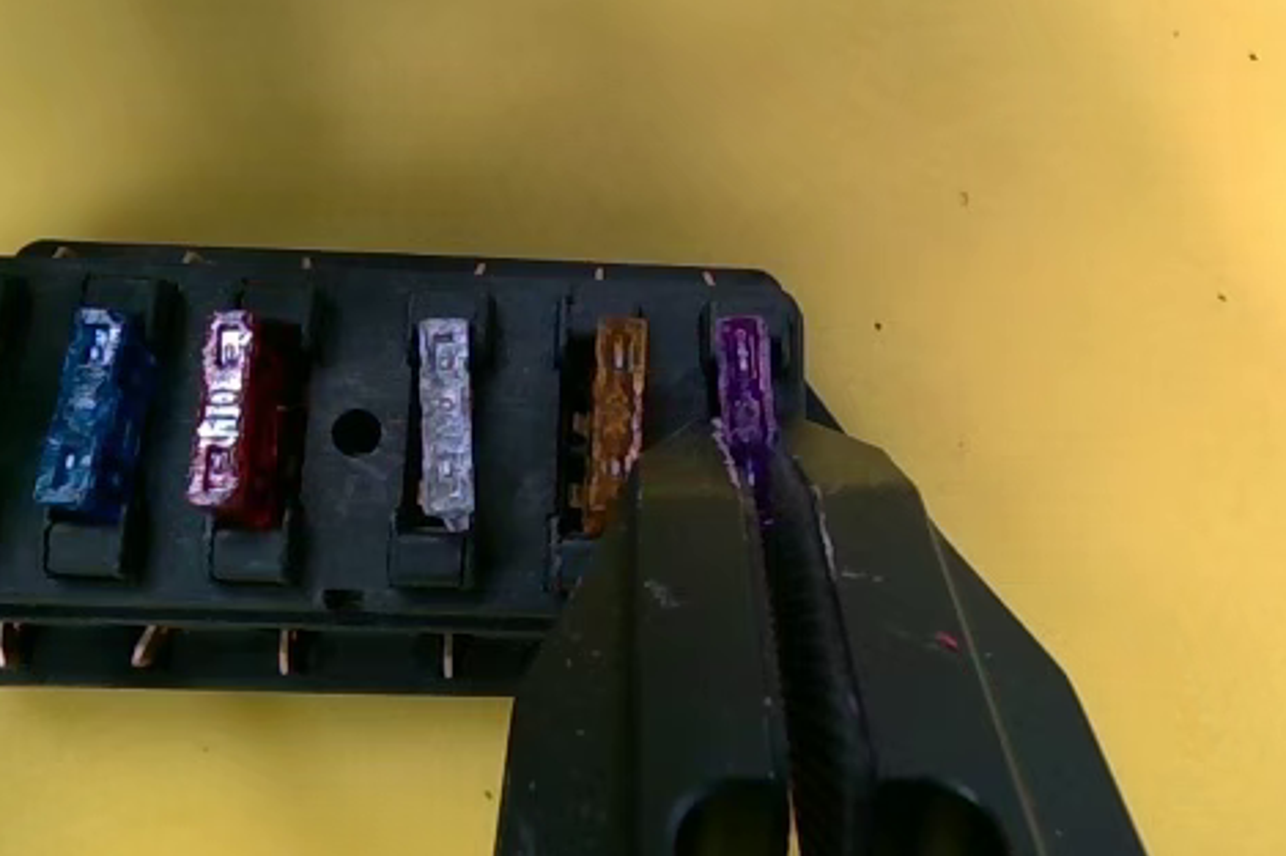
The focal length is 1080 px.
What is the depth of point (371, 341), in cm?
10.5
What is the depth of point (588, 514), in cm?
10.0
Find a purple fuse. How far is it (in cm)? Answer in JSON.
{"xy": [738, 338], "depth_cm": 10.6}
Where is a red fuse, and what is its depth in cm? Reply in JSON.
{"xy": [250, 421], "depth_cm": 9.6}
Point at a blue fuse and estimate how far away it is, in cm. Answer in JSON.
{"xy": [86, 476], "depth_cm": 9.4}
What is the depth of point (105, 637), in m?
0.111
